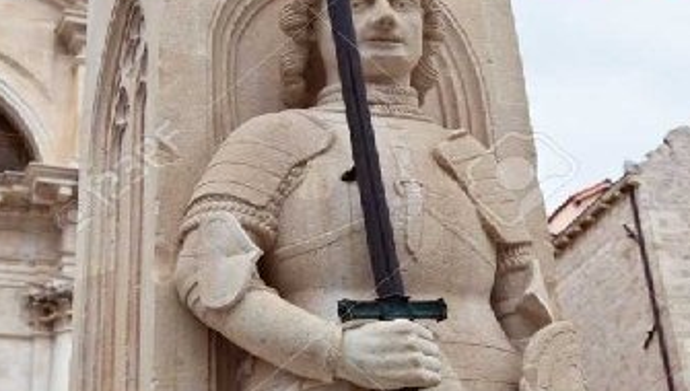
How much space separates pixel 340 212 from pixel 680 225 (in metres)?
19.8

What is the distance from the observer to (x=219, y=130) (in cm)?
459

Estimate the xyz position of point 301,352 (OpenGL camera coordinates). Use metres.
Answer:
(-0.14, -0.50, -3.62)

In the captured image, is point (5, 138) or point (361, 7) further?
point (5, 138)

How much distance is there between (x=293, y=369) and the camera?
3.68m

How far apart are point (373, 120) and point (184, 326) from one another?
1.06 meters

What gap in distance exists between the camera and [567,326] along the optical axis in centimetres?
410

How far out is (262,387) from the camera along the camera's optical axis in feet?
12.6

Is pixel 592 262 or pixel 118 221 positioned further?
pixel 592 262

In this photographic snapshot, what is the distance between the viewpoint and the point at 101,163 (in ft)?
19.9

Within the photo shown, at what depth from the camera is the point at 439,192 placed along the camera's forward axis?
13.7 feet

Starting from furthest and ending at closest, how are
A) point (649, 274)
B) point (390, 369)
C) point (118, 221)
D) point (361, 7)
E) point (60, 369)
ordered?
point (649, 274), point (60, 369), point (118, 221), point (361, 7), point (390, 369)

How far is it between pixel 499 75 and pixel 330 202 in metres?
1.56

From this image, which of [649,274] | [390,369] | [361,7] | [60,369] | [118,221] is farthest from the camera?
[649,274]

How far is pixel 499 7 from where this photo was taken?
5595 mm

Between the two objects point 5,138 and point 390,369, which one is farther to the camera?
point 5,138

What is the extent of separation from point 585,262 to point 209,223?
870 inches

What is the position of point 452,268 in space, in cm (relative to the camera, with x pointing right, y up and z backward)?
(38, -26, -408)

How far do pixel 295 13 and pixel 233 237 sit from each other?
1.21 meters

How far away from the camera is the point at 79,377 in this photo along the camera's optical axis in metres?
5.59

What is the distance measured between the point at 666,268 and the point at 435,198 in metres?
19.0

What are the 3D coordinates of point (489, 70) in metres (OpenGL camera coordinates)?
(0.67, 0.58, -5.30)

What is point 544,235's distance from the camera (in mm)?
4912
